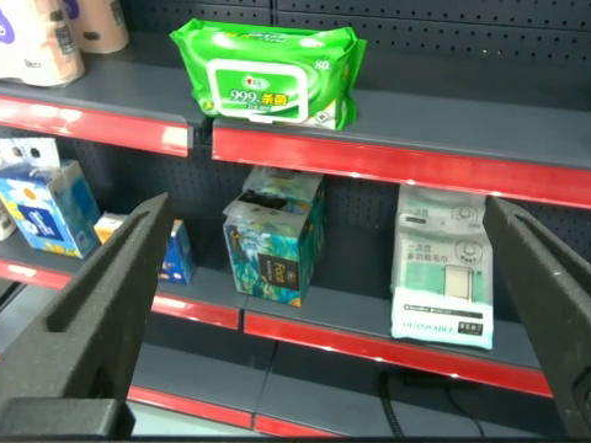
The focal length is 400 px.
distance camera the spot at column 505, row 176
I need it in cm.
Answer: About 43.6 cm from the camera.
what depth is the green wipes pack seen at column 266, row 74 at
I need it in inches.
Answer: 17.0 in from the camera.
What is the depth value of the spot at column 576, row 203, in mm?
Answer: Estimated at 430 mm.
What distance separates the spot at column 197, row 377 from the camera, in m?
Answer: Looks like 0.993 m.
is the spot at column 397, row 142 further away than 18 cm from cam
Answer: Yes
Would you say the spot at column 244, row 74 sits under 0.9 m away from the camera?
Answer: Yes
